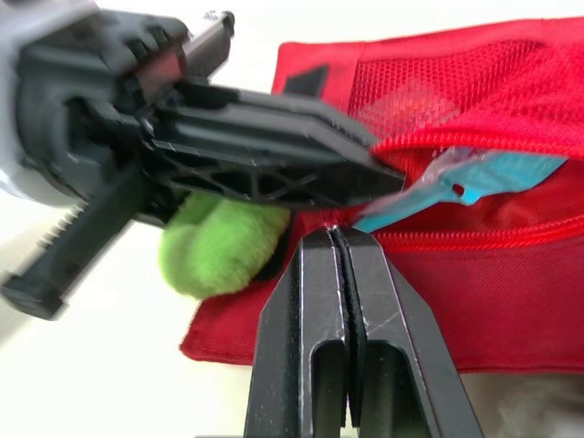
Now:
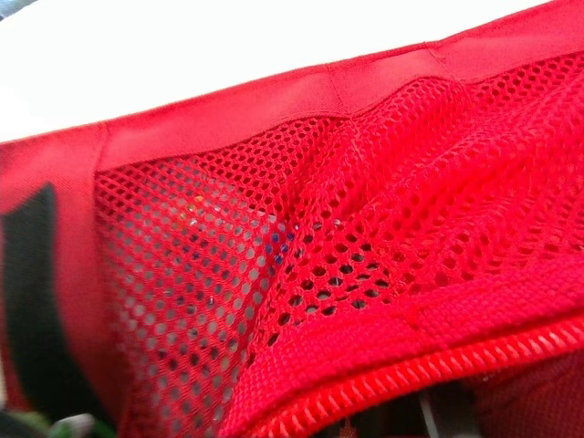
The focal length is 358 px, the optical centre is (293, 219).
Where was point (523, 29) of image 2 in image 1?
out of view
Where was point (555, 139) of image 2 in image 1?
out of view
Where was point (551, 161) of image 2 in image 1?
out of view
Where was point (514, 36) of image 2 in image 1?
out of view
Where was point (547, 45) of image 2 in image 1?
out of view
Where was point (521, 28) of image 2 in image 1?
out of view
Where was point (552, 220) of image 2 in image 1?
out of view
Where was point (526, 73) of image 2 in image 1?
out of view
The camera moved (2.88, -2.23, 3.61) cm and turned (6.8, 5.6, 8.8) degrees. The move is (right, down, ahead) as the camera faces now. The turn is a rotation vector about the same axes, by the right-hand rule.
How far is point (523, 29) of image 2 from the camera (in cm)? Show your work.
In image 1: out of view, so can't triangulate
Estimated depth ≈ 13.5 cm
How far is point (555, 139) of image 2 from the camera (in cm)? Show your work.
In image 1: out of view, so can't triangulate
Estimated depth ≈ 9.9 cm
